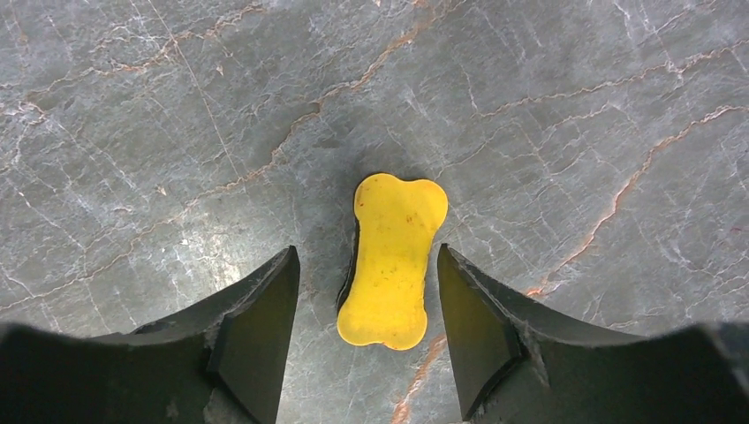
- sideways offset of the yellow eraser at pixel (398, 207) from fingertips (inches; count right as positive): 0.5
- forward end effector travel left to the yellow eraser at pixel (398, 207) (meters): 0.015
